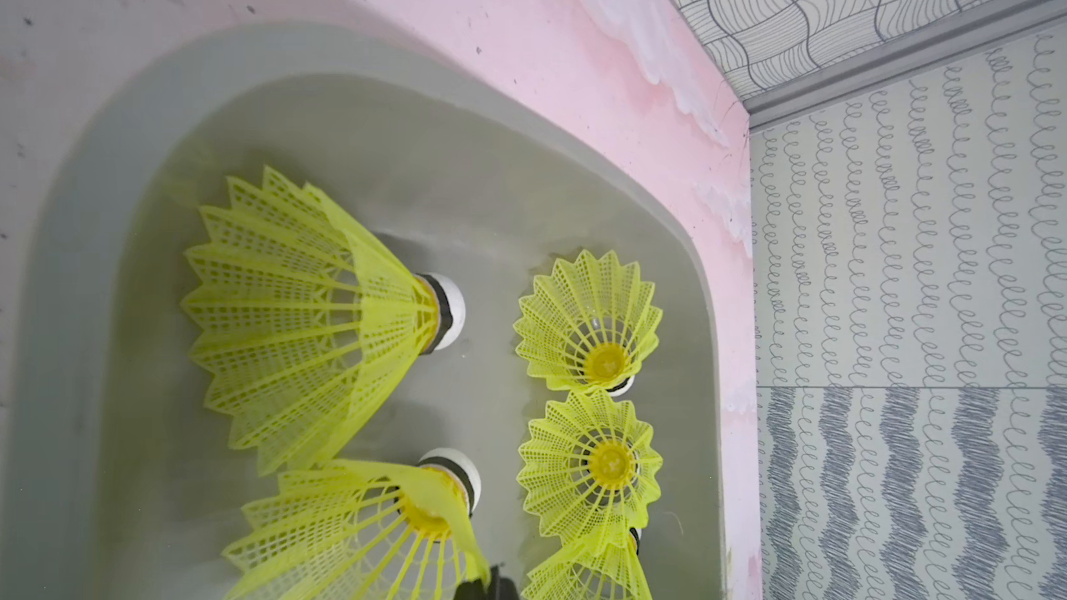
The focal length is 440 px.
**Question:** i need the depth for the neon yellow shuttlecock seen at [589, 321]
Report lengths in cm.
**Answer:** Maybe 20.8 cm.

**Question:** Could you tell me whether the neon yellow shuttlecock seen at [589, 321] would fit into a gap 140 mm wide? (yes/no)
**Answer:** yes

